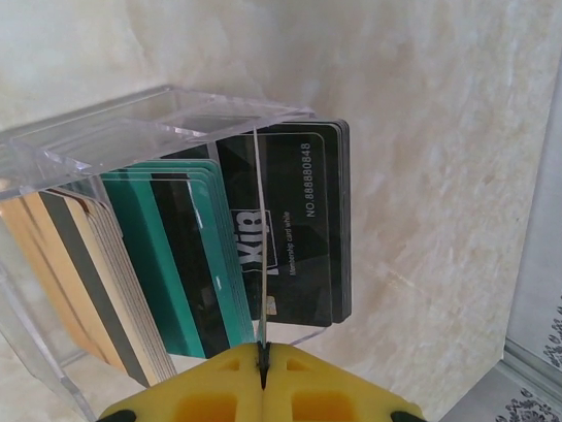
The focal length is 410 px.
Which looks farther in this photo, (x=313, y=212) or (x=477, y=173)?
(x=477, y=173)

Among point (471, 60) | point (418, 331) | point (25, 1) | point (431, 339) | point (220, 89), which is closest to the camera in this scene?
point (25, 1)

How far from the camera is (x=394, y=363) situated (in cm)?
39.3

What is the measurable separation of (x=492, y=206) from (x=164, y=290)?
33.3 centimetres

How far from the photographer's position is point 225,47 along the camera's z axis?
168 mm

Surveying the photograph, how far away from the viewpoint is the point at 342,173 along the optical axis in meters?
0.13

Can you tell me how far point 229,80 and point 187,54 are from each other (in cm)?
2.2

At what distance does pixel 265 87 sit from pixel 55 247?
0.370 ft

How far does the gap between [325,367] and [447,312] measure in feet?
1.25

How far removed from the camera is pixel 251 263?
0.498 feet

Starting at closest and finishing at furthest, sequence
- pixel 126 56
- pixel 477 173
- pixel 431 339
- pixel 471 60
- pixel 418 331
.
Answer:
1. pixel 126 56
2. pixel 471 60
3. pixel 477 173
4. pixel 418 331
5. pixel 431 339

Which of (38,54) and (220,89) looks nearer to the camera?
(38,54)

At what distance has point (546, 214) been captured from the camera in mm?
463

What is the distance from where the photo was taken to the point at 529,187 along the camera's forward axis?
40.8 centimetres

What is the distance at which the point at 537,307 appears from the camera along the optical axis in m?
0.55

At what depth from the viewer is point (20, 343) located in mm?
165

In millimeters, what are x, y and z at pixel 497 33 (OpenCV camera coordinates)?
(144, -118, 275)

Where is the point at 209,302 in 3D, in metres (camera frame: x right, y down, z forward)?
(-0.026, 0.033, 0.145)

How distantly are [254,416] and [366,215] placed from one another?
22.0 centimetres

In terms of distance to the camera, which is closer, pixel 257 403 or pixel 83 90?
pixel 257 403

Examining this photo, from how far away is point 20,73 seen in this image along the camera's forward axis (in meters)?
0.13

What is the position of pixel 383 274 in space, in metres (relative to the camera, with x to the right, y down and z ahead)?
(0.078, 0.049, 0.314)
